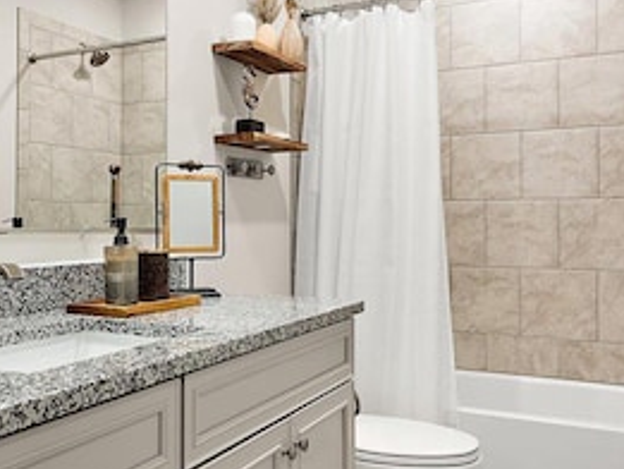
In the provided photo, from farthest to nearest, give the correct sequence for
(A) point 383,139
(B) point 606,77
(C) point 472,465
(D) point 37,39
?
(B) point 606,77, (A) point 383,139, (C) point 472,465, (D) point 37,39

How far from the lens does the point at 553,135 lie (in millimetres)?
3367

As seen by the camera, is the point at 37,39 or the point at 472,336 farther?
the point at 472,336

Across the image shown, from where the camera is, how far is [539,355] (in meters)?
3.39

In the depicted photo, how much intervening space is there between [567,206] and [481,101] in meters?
0.62

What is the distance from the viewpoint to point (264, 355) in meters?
1.46

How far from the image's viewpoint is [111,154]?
193 centimetres

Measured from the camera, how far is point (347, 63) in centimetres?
283

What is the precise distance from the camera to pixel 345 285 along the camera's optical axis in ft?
9.09

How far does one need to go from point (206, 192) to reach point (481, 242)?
1.73 meters

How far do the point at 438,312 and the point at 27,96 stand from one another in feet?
5.40

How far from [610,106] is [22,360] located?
277 cm

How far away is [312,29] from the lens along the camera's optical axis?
2918 mm

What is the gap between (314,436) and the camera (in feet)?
5.51

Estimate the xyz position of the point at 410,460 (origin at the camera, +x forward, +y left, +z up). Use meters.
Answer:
(2.22, -0.28, -0.67)

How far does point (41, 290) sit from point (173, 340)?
0.54 m

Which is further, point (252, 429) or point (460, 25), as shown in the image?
point (460, 25)

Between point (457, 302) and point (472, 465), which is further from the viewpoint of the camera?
point (457, 302)

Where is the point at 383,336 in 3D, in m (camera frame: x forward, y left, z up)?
(2.72, -0.25, -0.37)

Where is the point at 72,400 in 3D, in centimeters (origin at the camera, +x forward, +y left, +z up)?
(91, 31, -21)

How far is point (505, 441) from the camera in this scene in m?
2.79

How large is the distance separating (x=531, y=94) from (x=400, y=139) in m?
0.97

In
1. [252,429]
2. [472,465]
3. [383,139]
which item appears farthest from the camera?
[383,139]
